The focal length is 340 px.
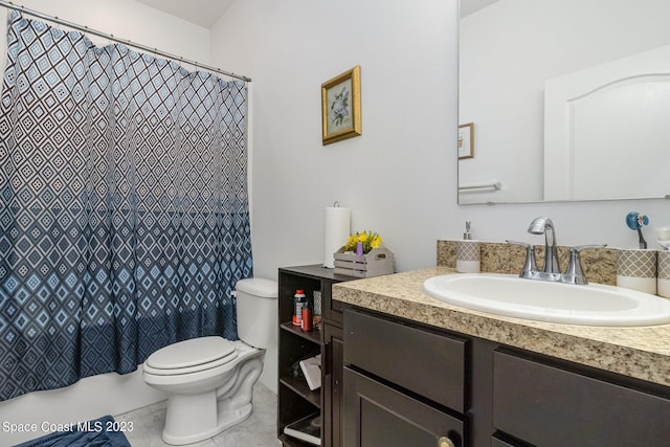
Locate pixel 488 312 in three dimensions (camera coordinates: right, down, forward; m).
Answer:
(0.30, 0.17, 0.65)

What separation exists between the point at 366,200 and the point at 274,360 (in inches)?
48.9

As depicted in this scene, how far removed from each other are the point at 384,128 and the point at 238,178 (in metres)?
1.23

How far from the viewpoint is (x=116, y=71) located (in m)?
1.90

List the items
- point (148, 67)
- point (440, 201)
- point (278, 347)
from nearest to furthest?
point (440, 201)
point (278, 347)
point (148, 67)

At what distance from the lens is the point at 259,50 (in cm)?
230

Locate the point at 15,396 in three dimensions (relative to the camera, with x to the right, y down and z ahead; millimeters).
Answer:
(-1556, 840, 1653)

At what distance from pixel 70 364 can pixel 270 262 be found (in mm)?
1154

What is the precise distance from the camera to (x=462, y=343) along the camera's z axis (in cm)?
66

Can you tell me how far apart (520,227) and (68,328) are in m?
2.14

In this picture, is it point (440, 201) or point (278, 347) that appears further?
point (278, 347)

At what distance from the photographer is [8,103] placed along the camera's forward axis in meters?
1.62

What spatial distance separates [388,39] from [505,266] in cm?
104

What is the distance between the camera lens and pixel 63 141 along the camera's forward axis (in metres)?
1.75

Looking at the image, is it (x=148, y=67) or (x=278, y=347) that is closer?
(x=278, y=347)

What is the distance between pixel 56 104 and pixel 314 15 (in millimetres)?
1412

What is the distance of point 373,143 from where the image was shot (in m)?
1.54

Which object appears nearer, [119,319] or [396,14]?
[396,14]

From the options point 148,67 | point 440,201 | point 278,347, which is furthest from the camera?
point 148,67

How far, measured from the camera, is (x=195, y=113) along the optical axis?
2.17m

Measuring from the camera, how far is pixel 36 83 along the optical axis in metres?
1.68

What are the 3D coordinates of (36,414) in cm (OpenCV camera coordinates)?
(-152, 97, 173)

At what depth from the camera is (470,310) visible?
678 mm
